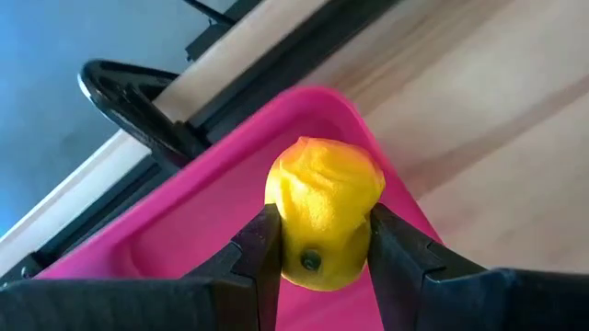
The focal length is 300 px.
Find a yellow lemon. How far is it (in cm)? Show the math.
Location: (324, 211)
Opposite edges: (301, 286), (335, 140)
Size in the image = sqrt((335 - 301)^2 + (286 - 140)^2) = 150 px
Real size ≈ 4.8 cm
Depth = focal length * real size / size in the image = 300 * 4.8 / 150 = 9.6 cm
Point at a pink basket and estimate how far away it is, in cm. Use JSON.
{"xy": [185, 231], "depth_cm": 19.2}
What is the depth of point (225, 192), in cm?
18.2
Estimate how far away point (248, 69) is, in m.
0.15
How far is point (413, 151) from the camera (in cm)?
16.5
